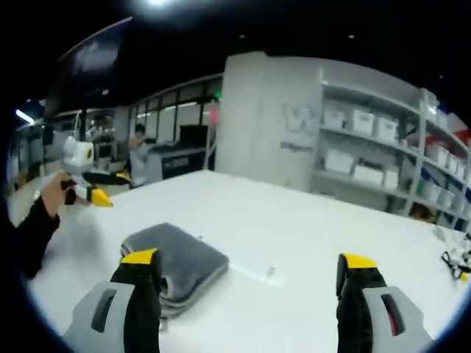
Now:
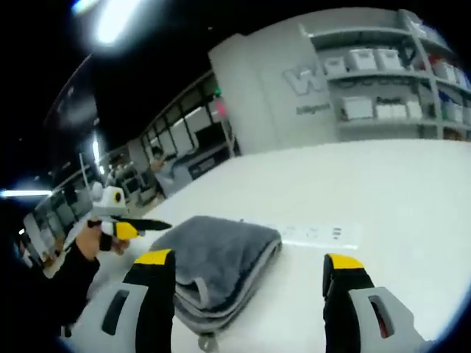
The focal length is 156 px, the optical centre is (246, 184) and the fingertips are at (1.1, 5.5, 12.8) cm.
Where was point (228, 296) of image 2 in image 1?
[186, 294]
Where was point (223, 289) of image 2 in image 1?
[183, 288]
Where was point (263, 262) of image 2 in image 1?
[213, 276]
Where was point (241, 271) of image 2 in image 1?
[197, 278]
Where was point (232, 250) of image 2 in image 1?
[193, 261]
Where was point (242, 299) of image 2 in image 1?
[193, 299]
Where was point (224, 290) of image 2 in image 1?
[184, 289]
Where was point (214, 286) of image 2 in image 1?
[178, 285]
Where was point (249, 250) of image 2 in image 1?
[205, 265]
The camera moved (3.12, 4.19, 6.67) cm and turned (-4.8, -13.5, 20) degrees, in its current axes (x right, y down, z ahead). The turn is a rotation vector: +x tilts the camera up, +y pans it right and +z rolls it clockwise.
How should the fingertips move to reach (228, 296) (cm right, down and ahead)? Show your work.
Match in image 1: (186, 294)
Lens distortion: too large to triangulate
Depth by eye ≈ 13.1 cm
Right of the camera ≈ -1.8 cm
Down from the camera ≈ 11.7 cm
From the fingertips = (right, down, depth) - fingertips = (-1.8, 11.7, 13.1) - (1.1, 5.5, 12.8) = (-2.9, 6.2, 0.3) cm
Would the fingertips close on that exact spot? no
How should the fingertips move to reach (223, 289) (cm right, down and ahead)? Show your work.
Match in image 1: (183, 288)
Lens distortion: too large to triangulate
Depth by eye ≈ 13.5 cm
Right of the camera ≈ -2.4 cm
Down from the camera ≈ 11.0 cm
From the fingertips = (right, down, depth) - fingertips = (-2.4, 11.0, 13.5) - (1.1, 5.5, 12.8) = (-3.5, 5.5, 0.7) cm
Would the fingertips close on that exact spot? no
